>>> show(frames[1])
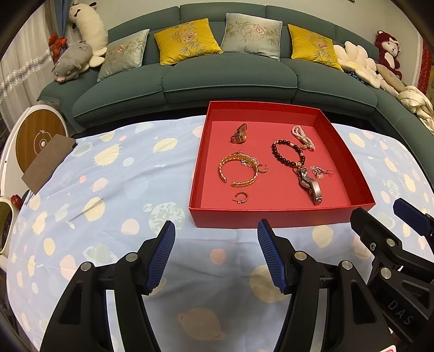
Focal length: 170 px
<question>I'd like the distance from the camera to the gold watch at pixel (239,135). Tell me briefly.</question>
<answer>It's roughly 29.1 centimetres from the lens.</answer>
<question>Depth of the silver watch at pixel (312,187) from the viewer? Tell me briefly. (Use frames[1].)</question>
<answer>It's roughly 21.0 centimetres from the lens.</answer>
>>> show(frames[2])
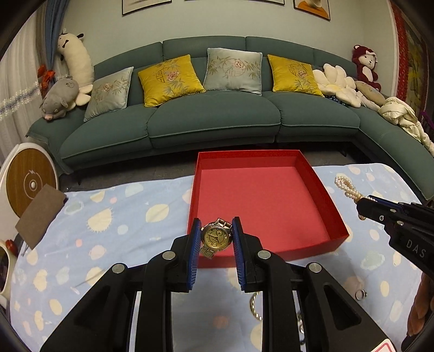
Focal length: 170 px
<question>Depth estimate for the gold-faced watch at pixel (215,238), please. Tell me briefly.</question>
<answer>Around 11.2 centimetres.</answer>
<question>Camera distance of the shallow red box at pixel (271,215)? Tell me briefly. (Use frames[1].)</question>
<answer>17.3 centimetres or so.</answer>
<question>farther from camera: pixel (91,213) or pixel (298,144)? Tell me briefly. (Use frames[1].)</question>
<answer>Pixel (298,144) lies farther out.</answer>
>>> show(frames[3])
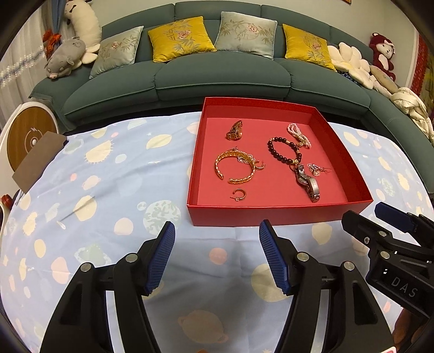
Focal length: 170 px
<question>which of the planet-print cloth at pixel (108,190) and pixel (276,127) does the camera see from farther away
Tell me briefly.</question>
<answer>Pixel (276,127) is more distant.</answer>
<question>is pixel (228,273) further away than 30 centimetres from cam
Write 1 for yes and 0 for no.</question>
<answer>0</answer>
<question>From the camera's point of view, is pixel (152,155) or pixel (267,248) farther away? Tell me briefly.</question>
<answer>Pixel (152,155) is more distant.</answer>
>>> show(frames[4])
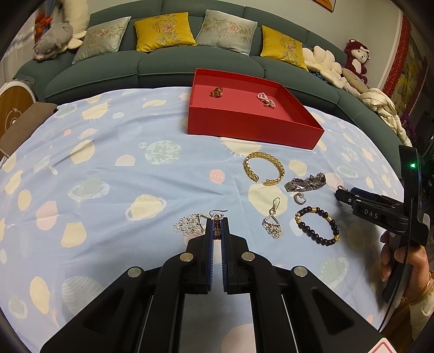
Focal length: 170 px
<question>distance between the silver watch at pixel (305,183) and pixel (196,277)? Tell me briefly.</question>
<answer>Just about 21.6 centimetres.</answer>
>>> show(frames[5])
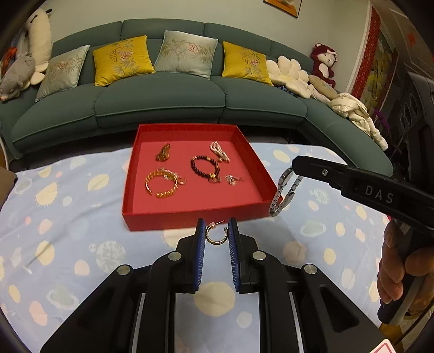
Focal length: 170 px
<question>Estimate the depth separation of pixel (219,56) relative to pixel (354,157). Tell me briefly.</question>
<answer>Something like 31.0 centimetres.</answer>
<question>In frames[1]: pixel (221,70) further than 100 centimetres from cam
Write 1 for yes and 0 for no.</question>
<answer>0</answer>
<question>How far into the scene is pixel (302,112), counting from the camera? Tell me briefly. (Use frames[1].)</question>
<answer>The depth is 30.6 centimetres.</answer>
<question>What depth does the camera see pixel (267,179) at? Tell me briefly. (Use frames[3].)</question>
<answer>About 23.7 centimetres from the camera.</answer>
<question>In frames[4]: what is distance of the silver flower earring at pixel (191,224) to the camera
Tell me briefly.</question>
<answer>16.6 centimetres from the camera.</answer>
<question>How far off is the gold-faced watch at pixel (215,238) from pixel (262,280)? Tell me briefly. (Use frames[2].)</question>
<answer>~5.4 centimetres</answer>
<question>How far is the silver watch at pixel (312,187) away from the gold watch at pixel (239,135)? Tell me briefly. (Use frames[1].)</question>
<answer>About 15.4 centimetres.</answer>
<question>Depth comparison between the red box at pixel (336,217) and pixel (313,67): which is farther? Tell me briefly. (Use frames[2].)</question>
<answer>The farther one is pixel (313,67).</answer>
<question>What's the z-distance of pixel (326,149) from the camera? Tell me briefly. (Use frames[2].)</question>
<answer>Roughly 117.0 centimetres.</answer>
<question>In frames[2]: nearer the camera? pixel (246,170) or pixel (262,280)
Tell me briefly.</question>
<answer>Going with pixel (262,280).</answer>
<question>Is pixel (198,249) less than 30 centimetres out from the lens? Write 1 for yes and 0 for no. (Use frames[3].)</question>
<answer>1</answer>
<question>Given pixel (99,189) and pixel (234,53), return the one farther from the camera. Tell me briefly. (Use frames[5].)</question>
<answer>Pixel (234,53) is further.</answer>
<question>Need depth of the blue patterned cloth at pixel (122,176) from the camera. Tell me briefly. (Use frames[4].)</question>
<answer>18.4 centimetres or so.</answer>
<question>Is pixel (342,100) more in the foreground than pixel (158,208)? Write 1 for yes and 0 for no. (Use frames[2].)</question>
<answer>0</answer>
